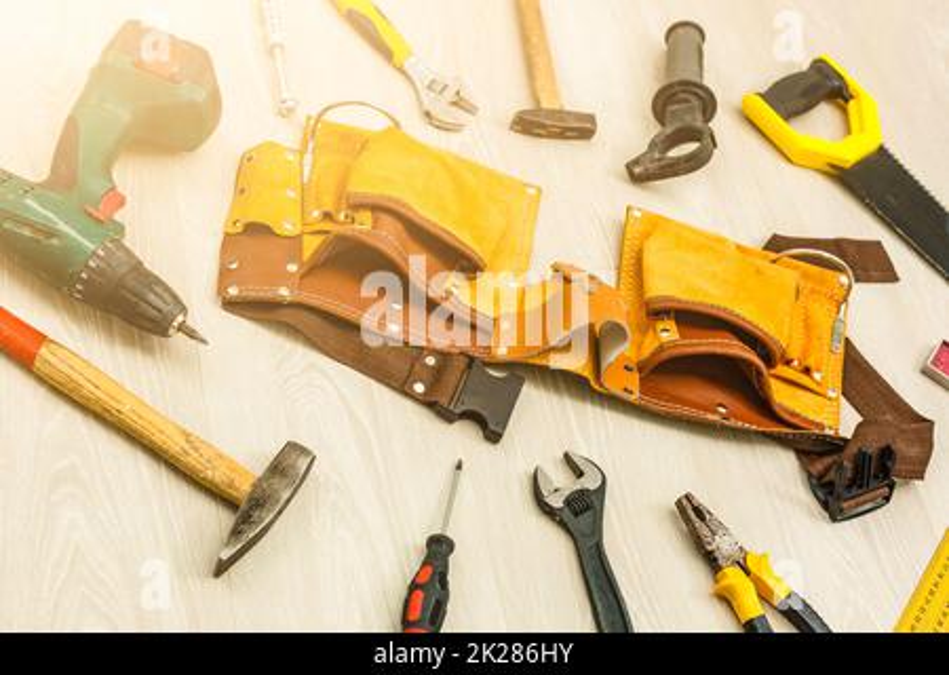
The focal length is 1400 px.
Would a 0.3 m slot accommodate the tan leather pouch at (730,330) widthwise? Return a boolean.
true
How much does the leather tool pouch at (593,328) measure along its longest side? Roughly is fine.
Somewhere around 0.7 m.
